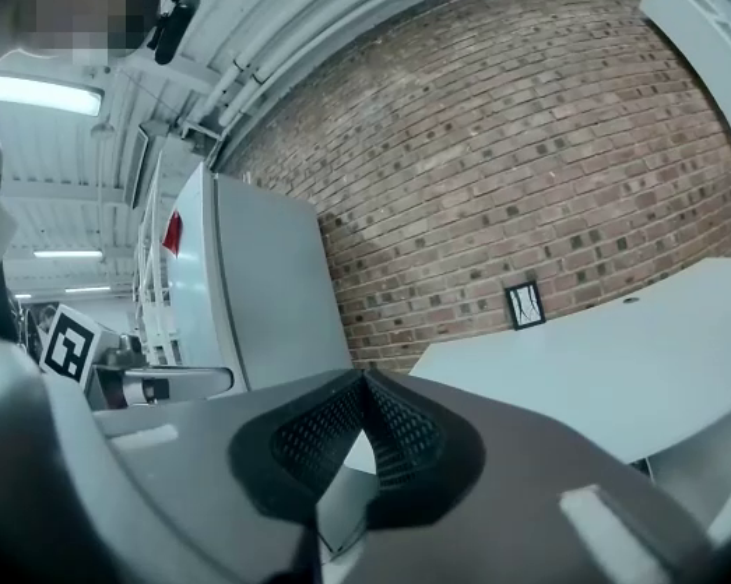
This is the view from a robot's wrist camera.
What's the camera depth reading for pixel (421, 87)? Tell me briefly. Roughly 27.1 inches.
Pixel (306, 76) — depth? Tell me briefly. It's roughly 39.3 inches from the lens.
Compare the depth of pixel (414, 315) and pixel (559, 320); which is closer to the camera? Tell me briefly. I'd say pixel (559, 320).
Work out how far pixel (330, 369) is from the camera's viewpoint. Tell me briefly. Looks like 33.2 inches.
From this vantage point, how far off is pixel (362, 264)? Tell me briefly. It's about 37.8 inches away.
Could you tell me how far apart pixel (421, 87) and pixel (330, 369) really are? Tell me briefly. Straight line: 51.8 inches.
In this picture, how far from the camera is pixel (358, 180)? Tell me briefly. Estimated at 36.0 inches.
